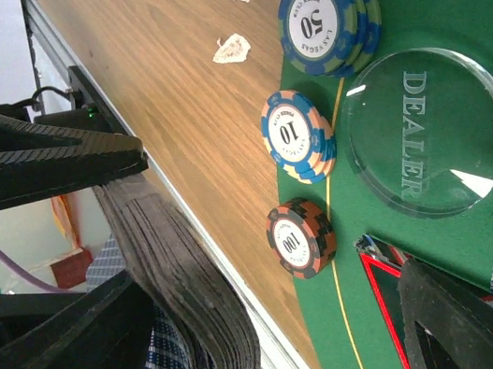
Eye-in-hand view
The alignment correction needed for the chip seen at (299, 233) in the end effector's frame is 11 millimeters to the right and 40 millimeters down.
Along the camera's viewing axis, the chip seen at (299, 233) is 180 millimeters out.
